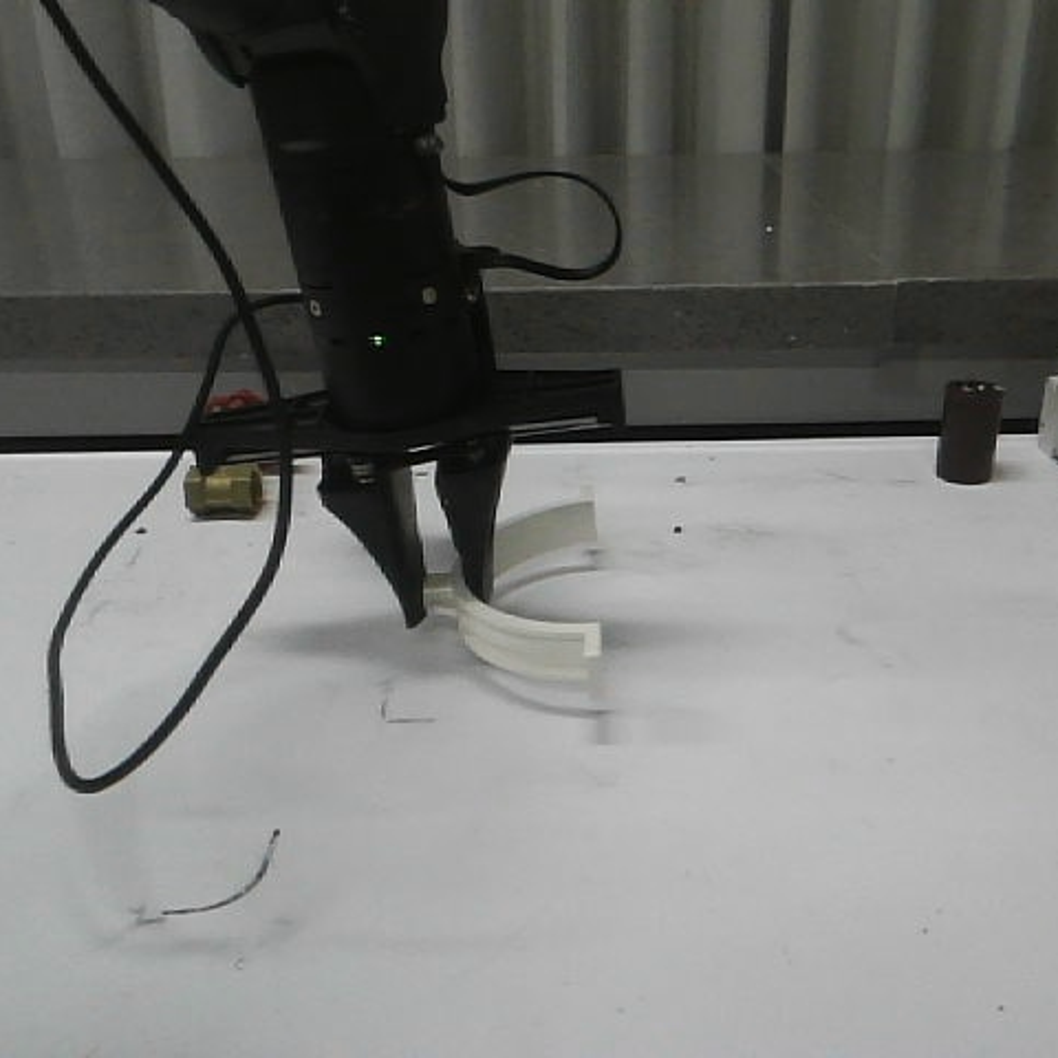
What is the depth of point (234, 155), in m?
1.218
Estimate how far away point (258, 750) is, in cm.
38.8
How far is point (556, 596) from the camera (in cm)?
49.0
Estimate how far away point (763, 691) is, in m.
0.418
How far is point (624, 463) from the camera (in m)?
0.633
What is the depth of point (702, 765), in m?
0.377
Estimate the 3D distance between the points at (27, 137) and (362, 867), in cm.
126.2
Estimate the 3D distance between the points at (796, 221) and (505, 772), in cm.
98.9
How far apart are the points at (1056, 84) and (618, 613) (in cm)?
109.1
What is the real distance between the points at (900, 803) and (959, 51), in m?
1.137
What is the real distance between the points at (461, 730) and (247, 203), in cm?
103.0
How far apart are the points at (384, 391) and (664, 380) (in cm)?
30.5
